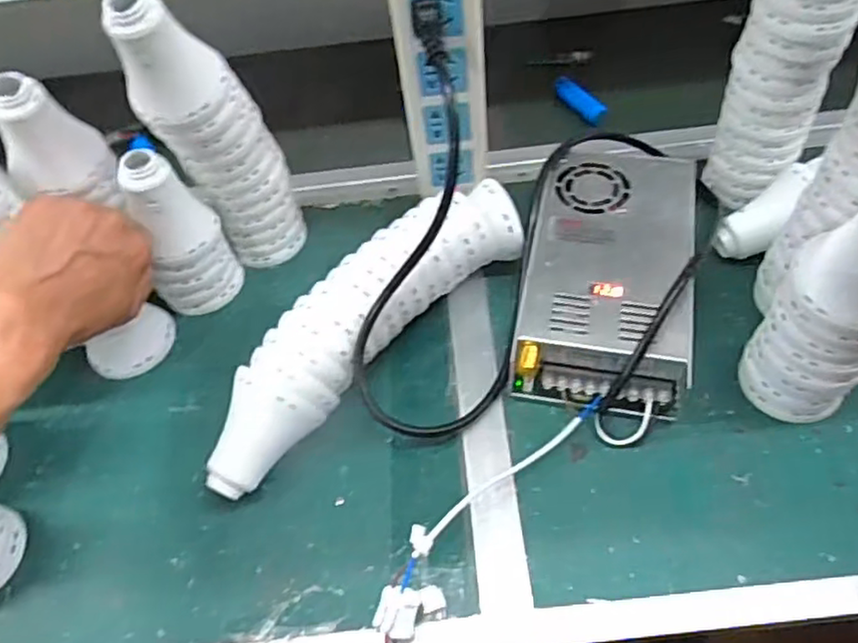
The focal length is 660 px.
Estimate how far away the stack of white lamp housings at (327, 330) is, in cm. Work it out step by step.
Opposite edges: (206, 463), (510, 196)
True size ≈ 29.3 cm
Apparent size = sqrt((510 - 206)^2 + (463 - 196)^2) = 405 px
Depth = focal length * true size / apparent size = 660 * 29.3 / 405 = 47.7 cm
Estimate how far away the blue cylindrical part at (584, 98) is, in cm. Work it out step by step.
Opposite edges: (555, 81), (601, 118)
True size ≈ 5.7 cm
Apparent size = sqrt((601 - 555)^2 + (118 - 81)^2) = 59 px
Depth = focal length * true size / apparent size = 660 * 5.7 / 59 = 63.8 cm
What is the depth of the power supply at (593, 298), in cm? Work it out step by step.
Opposite edges: (609, 147), (611, 410)
True size ≈ 19.8 cm
Apparent size = sqrt((611 - 609)^2 + (410 - 147)^2) = 263 px
Depth = focal length * true size / apparent size = 660 * 19.8 / 263 = 49.7 cm
